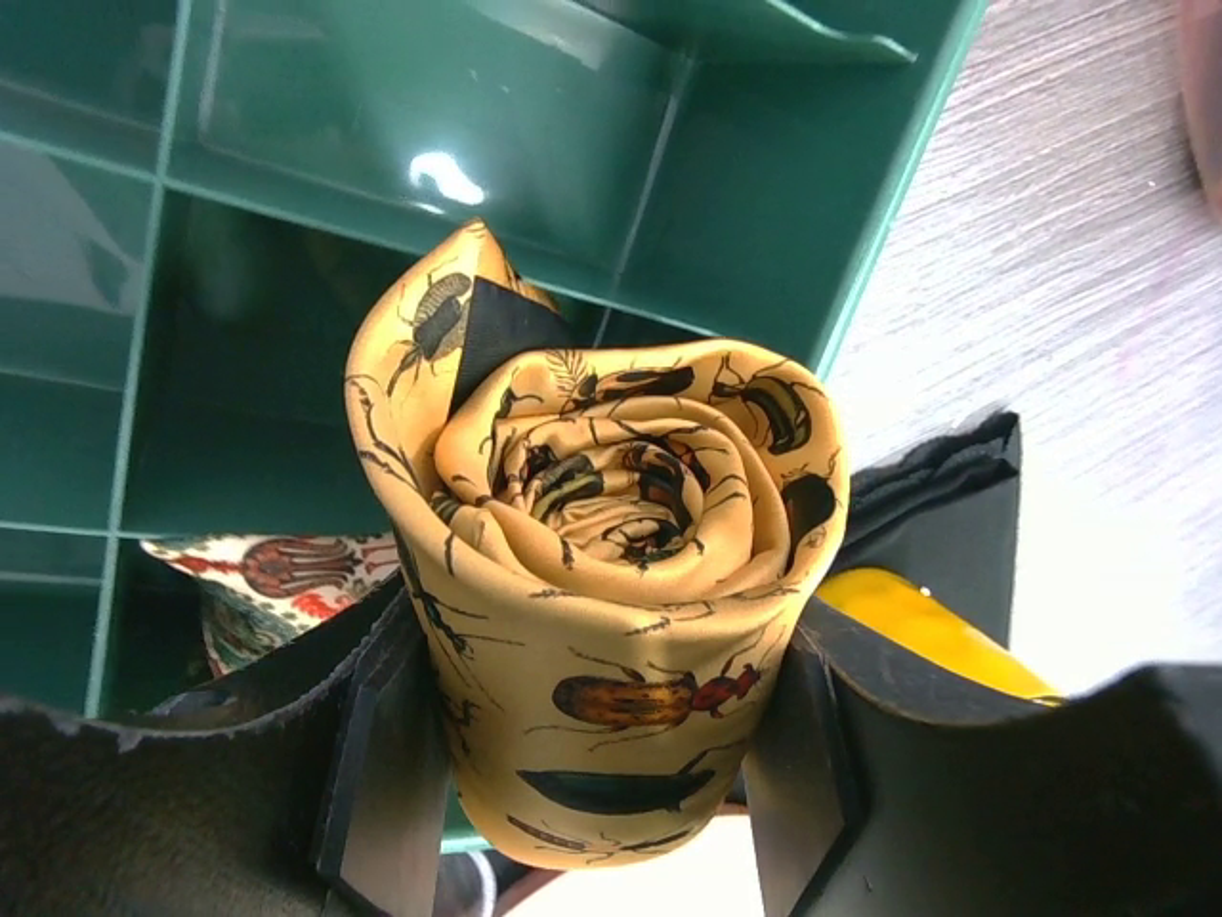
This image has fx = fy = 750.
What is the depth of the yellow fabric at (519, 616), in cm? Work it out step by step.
Actual size ≈ 6.6 cm
Opposite edges: (454, 765), (638, 349)
Size in pixels = sqrt((638 - 454)^2 + (765 - 349)^2) = 455 px
Distance = focal length * actual size / size in pixels = 750 * 6.6 / 455 = 10.9 cm
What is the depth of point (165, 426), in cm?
17.1
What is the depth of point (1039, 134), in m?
0.254
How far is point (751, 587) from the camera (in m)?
0.091
